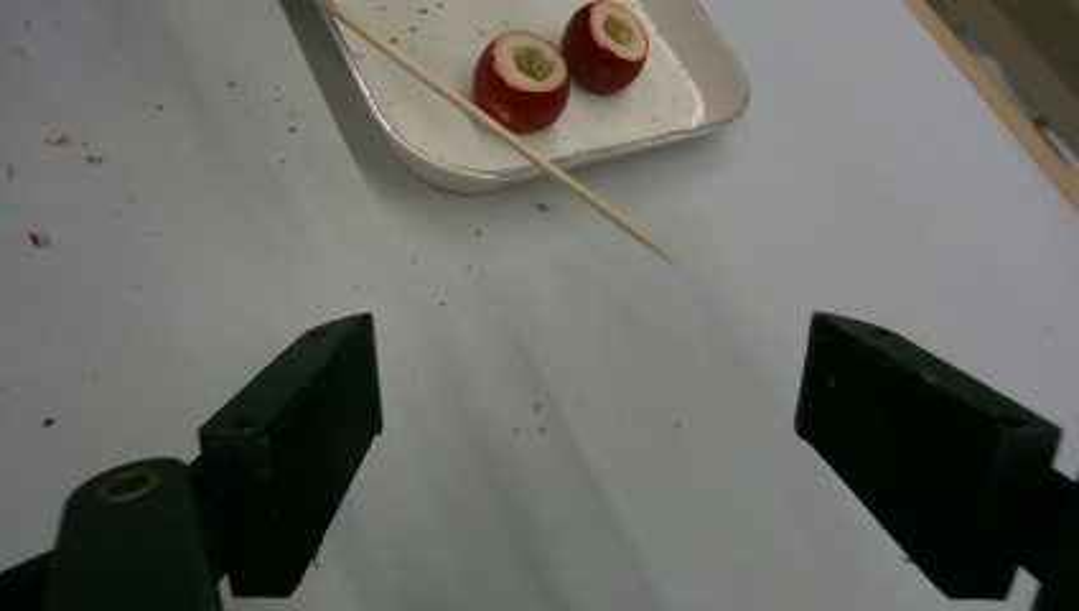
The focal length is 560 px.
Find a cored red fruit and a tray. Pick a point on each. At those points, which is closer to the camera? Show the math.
Cored red fruit: pixel (522, 75), depth ~ 16.9 cm
Tray: pixel (688, 95), depth ~ 22.5 cm
Compare the depths: 16.9 < 22.5
Closer: cored red fruit
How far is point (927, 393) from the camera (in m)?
0.071
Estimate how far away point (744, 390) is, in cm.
17.7
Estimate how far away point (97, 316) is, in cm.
12.3
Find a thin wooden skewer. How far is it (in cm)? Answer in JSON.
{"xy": [362, 26], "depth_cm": 18.0}
